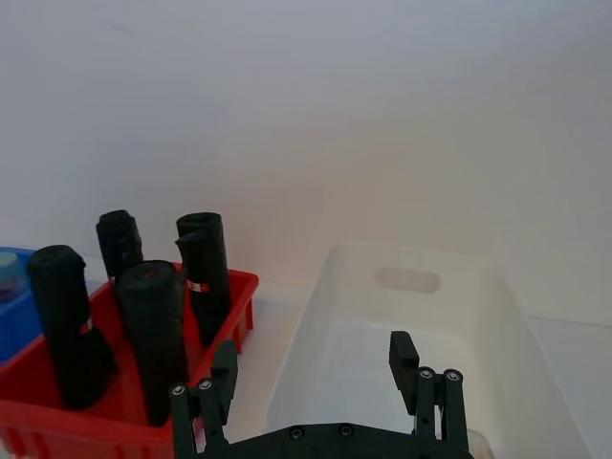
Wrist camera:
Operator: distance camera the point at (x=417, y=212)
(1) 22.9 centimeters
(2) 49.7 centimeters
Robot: 2
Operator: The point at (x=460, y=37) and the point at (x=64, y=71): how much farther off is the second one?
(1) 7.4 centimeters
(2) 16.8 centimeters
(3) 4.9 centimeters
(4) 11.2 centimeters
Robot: 4
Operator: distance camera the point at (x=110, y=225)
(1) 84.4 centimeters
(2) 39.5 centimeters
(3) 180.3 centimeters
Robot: 2
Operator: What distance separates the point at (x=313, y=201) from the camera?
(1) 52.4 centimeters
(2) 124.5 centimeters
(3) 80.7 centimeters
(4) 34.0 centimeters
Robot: 1
